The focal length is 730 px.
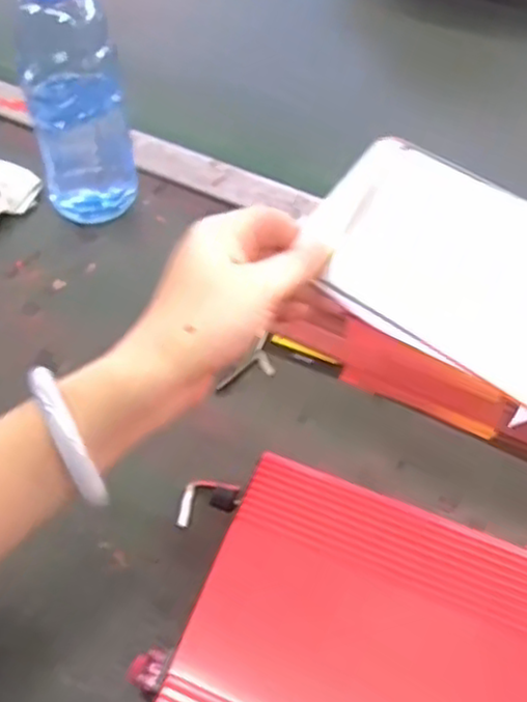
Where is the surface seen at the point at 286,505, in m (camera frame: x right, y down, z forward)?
(0.012, 0.081, 0.392)

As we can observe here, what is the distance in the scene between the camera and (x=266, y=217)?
0.39 m

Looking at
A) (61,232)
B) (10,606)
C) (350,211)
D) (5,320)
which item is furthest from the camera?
(61,232)

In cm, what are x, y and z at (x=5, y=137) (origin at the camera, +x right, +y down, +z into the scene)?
(-22.9, -19.0, 63.1)

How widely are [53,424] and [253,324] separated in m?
0.11

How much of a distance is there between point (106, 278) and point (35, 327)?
6.8cm

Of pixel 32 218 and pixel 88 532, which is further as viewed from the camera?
pixel 32 218

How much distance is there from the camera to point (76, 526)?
472 millimetres

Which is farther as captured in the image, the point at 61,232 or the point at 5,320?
the point at 61,232

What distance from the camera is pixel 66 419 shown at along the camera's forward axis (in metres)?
0.34

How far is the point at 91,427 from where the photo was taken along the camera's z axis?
342 mm

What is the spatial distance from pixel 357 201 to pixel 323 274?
0.141 ft

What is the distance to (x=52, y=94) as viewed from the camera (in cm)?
52.7

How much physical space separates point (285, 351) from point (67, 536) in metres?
0.20

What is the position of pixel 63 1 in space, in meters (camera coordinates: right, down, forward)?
(-0.128, -0.224, 0.453)

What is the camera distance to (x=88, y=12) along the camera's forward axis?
0.47 m

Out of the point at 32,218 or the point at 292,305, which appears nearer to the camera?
the point at 292,305

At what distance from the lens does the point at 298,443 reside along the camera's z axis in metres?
0.50

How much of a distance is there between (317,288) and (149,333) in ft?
0.33

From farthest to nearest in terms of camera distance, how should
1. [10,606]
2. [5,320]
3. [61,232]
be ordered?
[61,232]
[5,320]
[10,606]

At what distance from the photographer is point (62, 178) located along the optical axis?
558 millimetres

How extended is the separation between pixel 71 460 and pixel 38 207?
0.32 metres

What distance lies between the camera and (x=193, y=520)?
459mm
